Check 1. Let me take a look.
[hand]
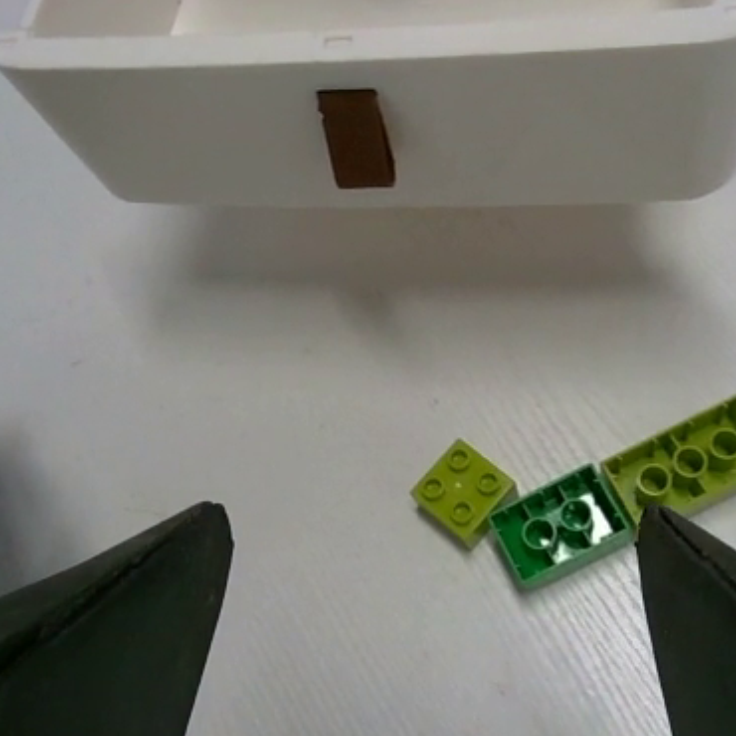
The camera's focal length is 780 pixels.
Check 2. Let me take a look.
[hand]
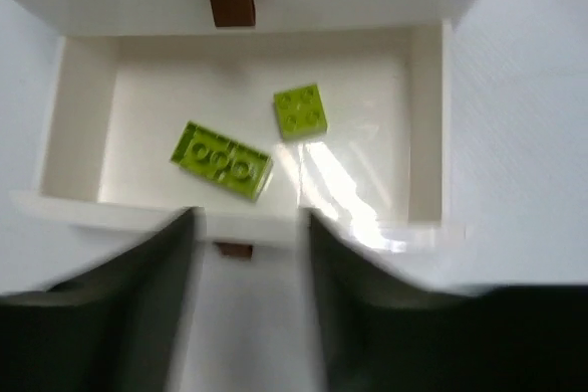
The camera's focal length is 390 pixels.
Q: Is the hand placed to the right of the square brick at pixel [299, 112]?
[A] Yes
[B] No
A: [B] No
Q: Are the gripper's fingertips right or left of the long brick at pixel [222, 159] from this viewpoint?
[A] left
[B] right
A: [B] right
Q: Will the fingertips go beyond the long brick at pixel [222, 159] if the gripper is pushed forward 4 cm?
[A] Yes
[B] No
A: [B] No
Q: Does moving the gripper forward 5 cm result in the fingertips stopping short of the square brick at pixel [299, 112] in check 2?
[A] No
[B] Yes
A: [B] Yes
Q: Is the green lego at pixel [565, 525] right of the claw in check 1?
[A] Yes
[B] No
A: [A] Yes
